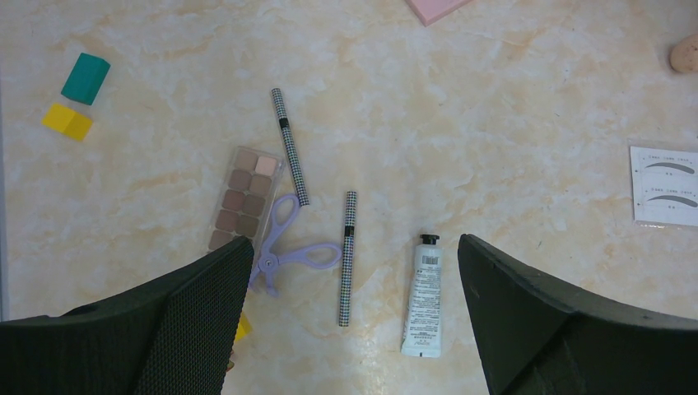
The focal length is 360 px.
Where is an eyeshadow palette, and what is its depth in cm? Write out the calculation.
Location: (255, 169)
Opposite edges: (220, 196), (269, 211)
Apparent span = √((269 − 220)² + (211 − 196)²) = 51 px
Actual span ≈ 5.3 cm
Distance = focal length × actual span ÷ apparent span = 360 × 5.3 ÷ 51 = 37.4 cm
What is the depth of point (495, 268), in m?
0.109
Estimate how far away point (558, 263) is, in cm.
35.4
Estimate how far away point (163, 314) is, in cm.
8.0
